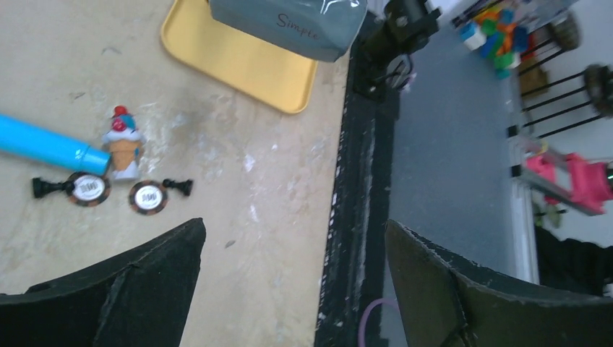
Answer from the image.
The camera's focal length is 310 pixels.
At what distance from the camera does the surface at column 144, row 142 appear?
36.0 cm
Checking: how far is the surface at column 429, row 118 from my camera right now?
64.8 cm
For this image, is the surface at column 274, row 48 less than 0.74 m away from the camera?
Yes
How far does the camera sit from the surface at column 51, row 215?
30.1 cm
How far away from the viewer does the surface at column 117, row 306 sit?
8.0 cm
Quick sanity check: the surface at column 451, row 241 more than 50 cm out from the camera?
Yes
